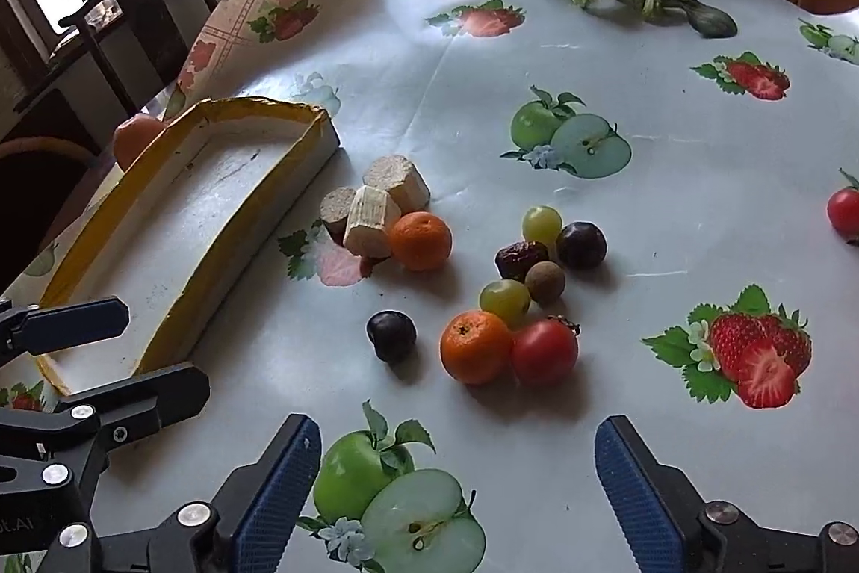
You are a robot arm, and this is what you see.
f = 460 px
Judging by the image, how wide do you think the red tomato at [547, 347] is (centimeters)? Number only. 3.0
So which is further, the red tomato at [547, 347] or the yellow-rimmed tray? yellow-rimmed tray
